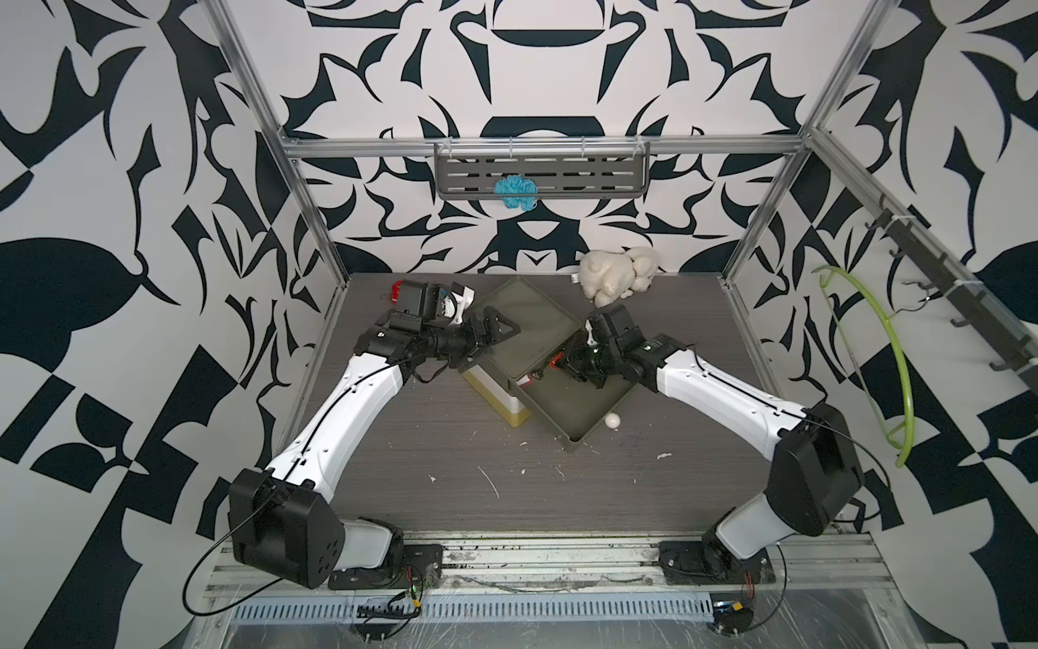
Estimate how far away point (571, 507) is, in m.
0.825
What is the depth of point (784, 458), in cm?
44.0
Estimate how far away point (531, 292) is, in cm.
91.7
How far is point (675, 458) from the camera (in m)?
0.887
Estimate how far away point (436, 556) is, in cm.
75.6
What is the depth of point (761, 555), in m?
0.759
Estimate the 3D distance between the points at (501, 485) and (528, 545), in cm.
12.2
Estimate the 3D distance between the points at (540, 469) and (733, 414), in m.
0.470
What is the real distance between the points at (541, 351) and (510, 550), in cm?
38.0
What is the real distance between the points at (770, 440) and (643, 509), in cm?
43.8
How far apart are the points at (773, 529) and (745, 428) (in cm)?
15.7
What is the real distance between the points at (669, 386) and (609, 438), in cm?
37.0
